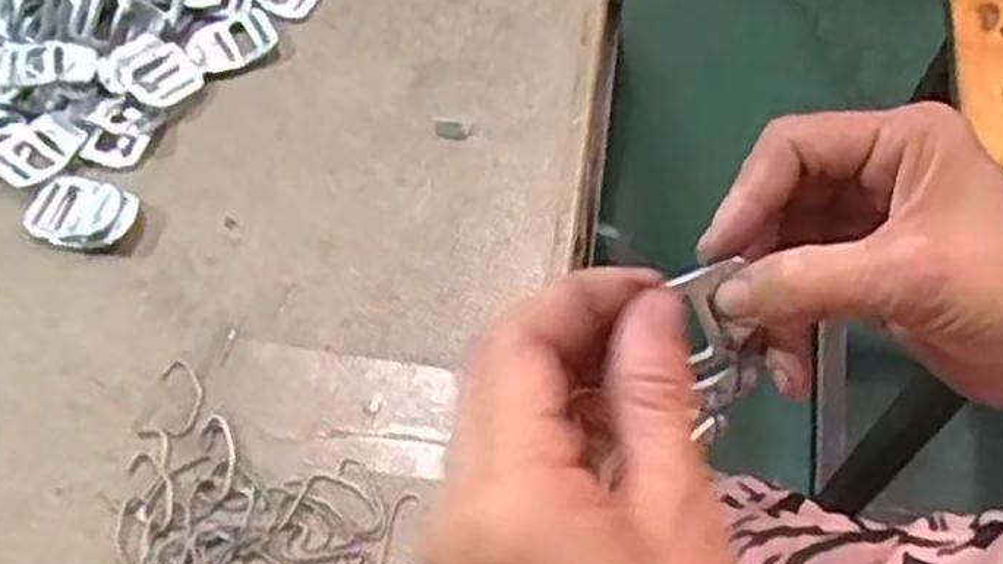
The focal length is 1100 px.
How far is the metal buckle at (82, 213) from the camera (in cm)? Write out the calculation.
Endpoints: (24, 213), (140, 213)
True span ≈ 4.9 cm
Span in pixels = 140 - 24 = 116 px
Distance from the camera = focal length × true span / span in pixels = 1100 × 4.9 / 116 = 46.5 cm
